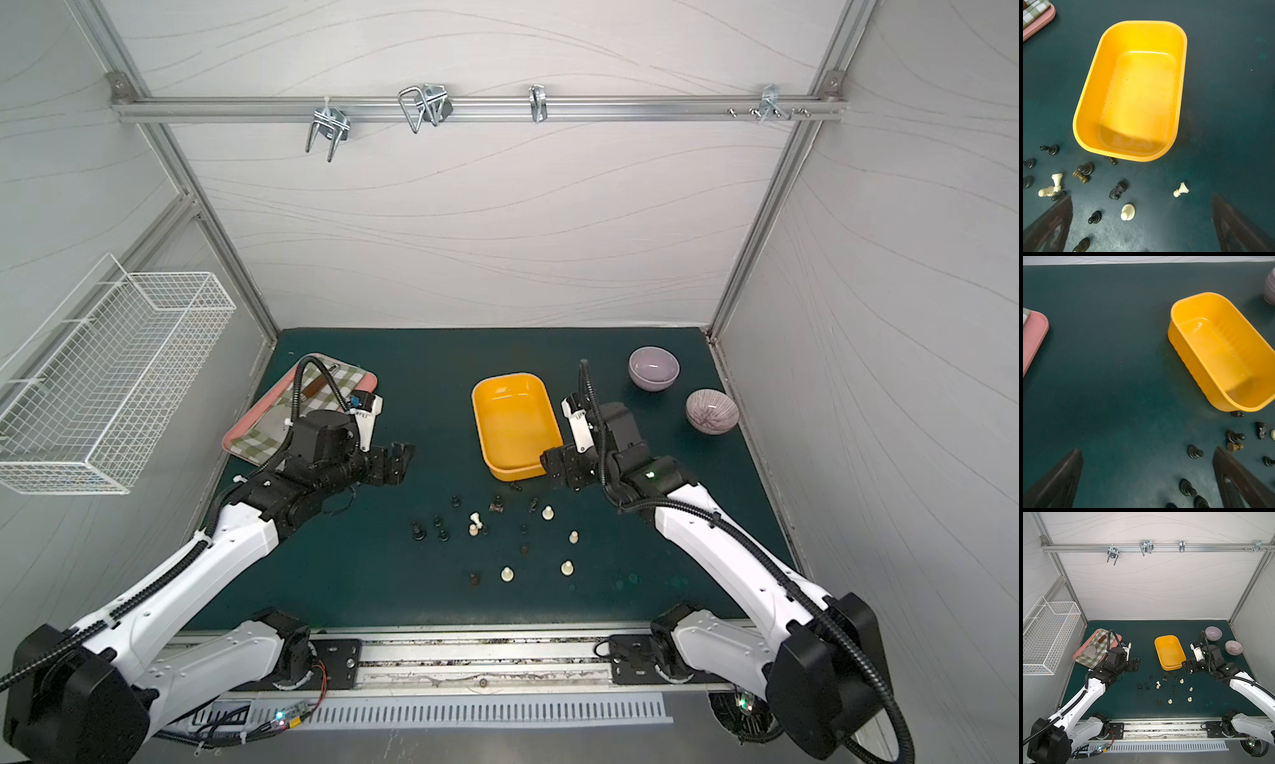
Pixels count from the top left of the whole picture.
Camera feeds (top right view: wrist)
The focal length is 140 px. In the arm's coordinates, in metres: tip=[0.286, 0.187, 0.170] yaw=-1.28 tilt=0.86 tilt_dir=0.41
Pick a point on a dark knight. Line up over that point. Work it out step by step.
Dark knight: pixel (1118, 190)
Spot straight below the gripper: (1150, 193)
Gap right in the picture ~ -0.055 m
Gap up in the picture ~ 0.006 m
Picture right, in the arm's axes = (cos(yaw), sin(yaw)) = (cos(-1.28), sin(-1.28)) = (0.287, -0.958)
Picture up, in the arm's axes = (-sin(yaw), cos(yaw)) = (0.958, 0.287)
Move = gap right * picture right + gap up * picture up = -0.055 * (0.287, -0.958) + 0.006 * (0.958, 0.287) = (-0.010, 0.054) m
New position = tip + move = (0.286, 0.187) + (-0.010, 0.054) = (0.276, 0.241) m
Distance to move = sqrt((-0.010)**2 + 0.054**2) = 0.055 m
Lined up to begin with (within 0.02 m)? 0.055 >= 0.02, so no
